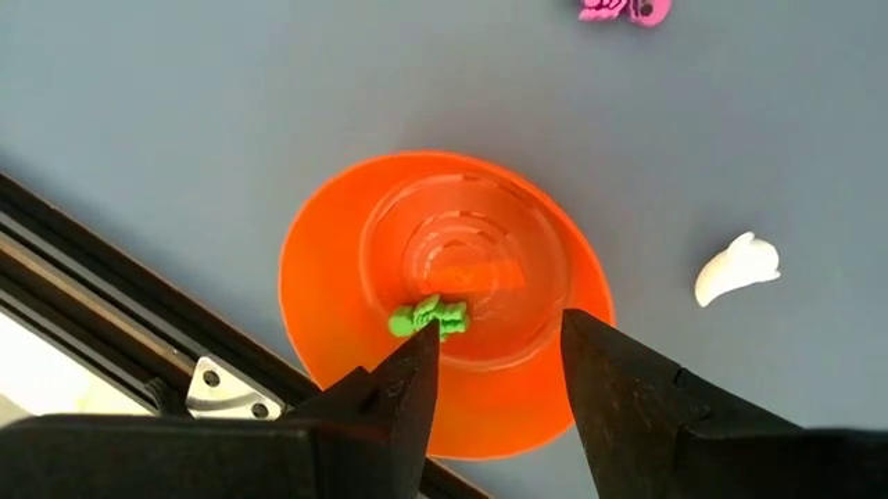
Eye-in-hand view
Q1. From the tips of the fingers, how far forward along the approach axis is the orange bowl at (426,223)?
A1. Roughly 3.3 in.

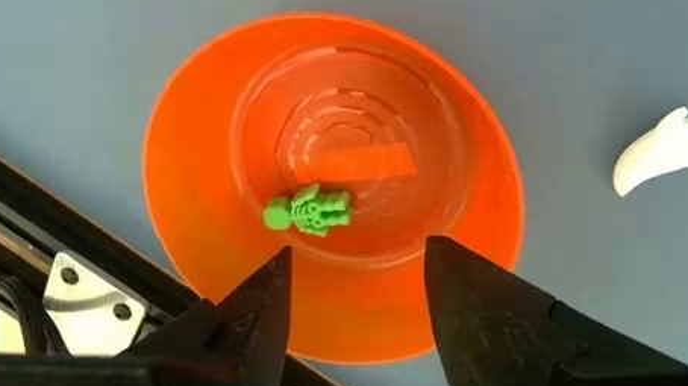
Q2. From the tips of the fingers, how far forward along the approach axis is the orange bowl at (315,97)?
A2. Roughly 3.2 in.

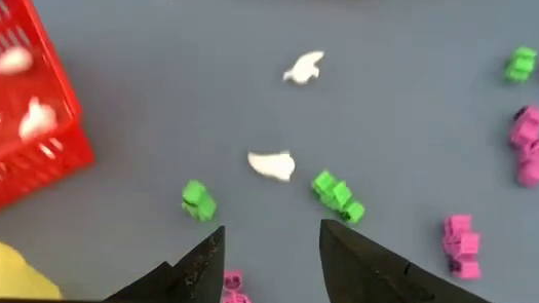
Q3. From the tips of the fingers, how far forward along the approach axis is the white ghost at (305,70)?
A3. Roughly 6.4 in.

